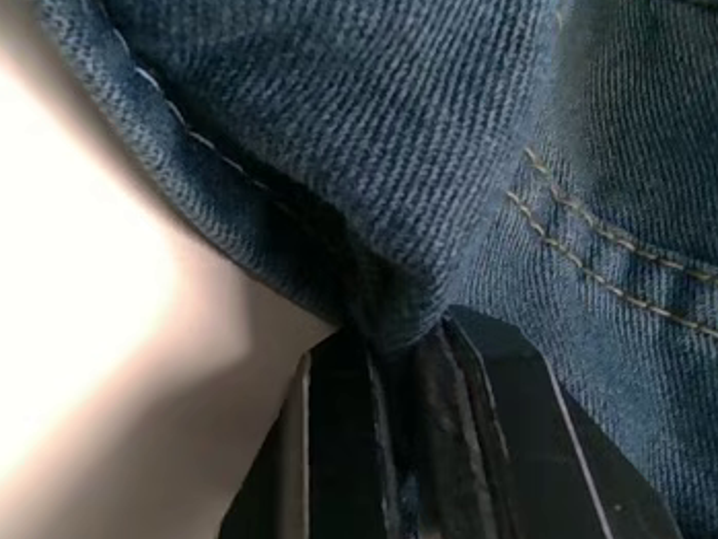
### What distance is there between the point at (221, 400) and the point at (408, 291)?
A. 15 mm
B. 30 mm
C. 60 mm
B

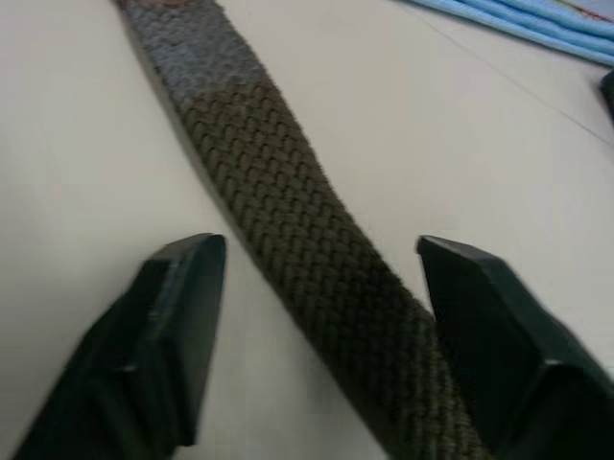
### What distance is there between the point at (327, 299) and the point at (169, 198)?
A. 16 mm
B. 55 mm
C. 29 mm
B

